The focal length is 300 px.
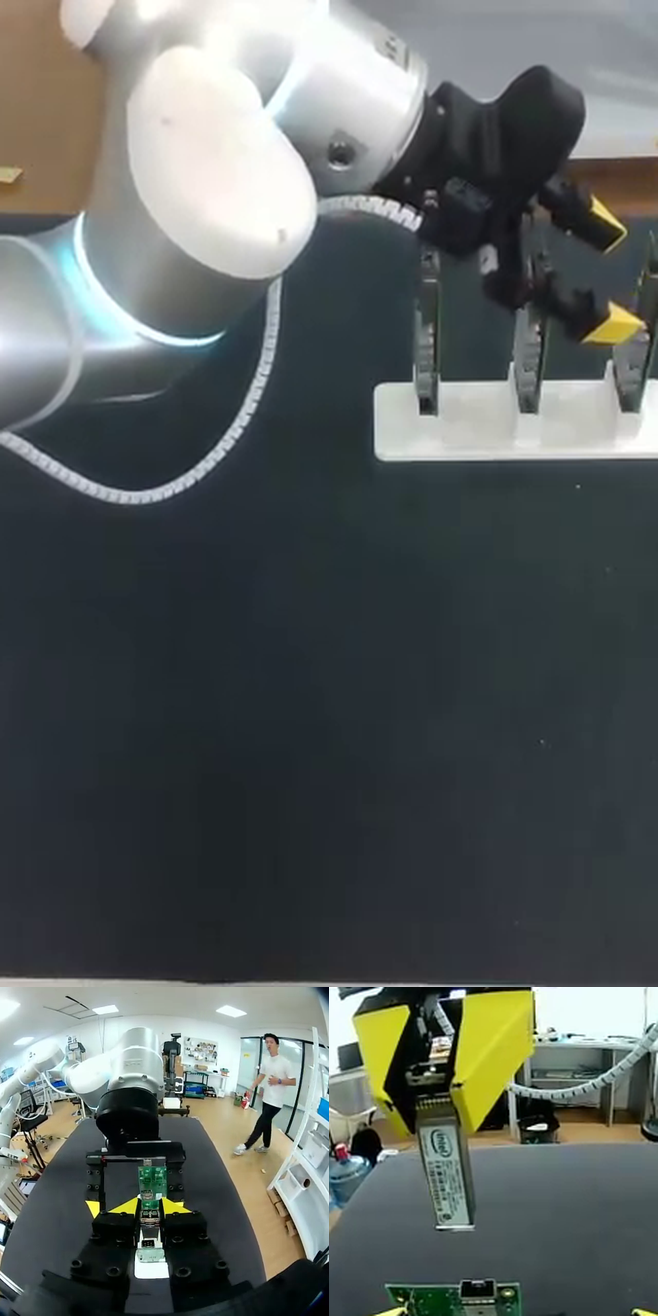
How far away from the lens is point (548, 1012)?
254.7cm

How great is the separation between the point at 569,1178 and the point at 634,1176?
4.38 inches

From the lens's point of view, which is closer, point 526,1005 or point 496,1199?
point 526,1005

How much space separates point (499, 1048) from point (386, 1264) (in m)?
0.324

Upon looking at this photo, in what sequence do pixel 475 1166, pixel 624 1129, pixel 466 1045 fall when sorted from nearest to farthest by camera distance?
pixel 466 1045 → pixel 475 1166 → pixel 624 1129

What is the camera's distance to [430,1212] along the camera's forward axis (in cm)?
42.9

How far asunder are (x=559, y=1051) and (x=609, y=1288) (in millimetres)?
2576

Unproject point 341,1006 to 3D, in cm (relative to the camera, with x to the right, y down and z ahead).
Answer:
(-159.7, -158.2, 265.2)

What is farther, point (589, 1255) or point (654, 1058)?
point (654, 1058)

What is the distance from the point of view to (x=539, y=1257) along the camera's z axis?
13.06 inches

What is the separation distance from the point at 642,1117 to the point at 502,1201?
2.513 m

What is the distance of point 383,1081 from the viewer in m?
0.100

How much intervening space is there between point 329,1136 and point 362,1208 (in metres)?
1.587

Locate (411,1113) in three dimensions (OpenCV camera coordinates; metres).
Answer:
(-0.029, -0.014, 0.107)

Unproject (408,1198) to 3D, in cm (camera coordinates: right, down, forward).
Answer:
(-13.5, 7.1, 46.7)

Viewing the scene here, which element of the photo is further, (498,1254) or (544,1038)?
(544,1038)

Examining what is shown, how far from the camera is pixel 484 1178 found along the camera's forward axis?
1.639ft

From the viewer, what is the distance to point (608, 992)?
2378 mm

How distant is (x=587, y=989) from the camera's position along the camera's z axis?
2.399 metres

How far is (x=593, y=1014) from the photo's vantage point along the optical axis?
8.170 ft

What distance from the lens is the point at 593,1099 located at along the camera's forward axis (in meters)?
2.829

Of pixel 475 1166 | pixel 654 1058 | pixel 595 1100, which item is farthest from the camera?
pixel 595 1100

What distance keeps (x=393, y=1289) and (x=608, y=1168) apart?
0.437 meters
